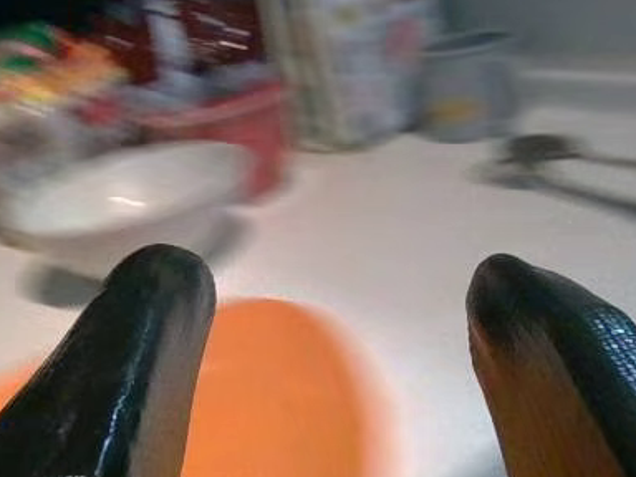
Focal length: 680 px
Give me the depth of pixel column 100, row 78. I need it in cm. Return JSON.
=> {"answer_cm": 53.3}
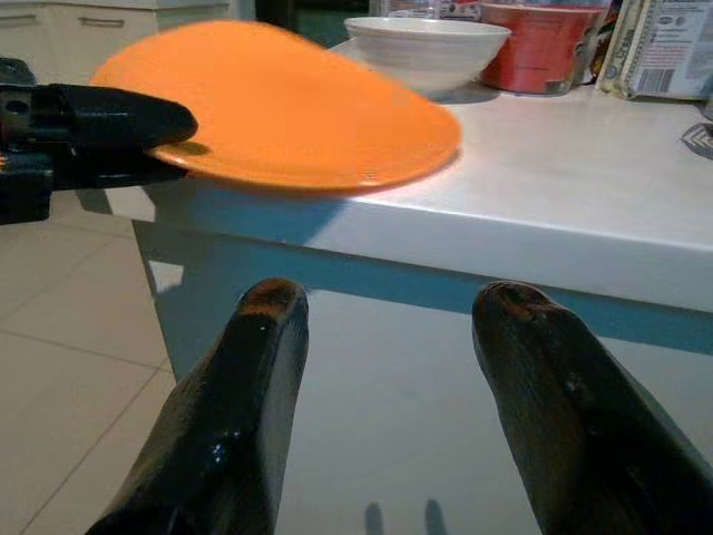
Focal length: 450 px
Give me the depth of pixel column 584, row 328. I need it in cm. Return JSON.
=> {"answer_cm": 7.5}
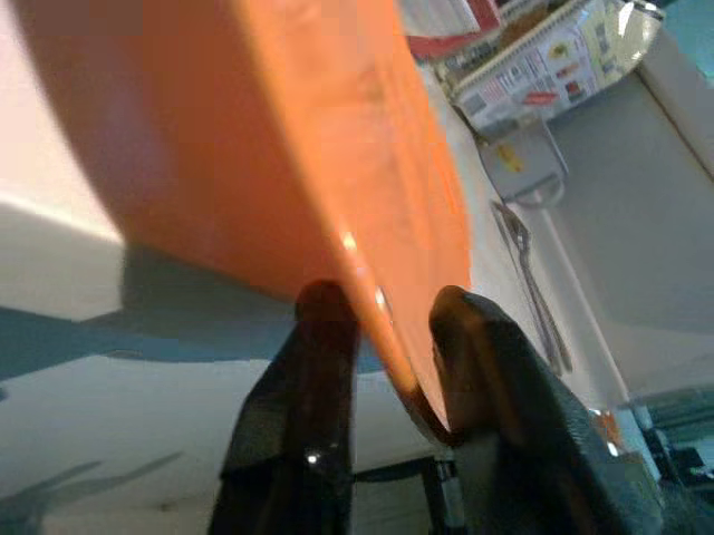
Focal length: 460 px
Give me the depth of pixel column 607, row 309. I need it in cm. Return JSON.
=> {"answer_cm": 48.9}
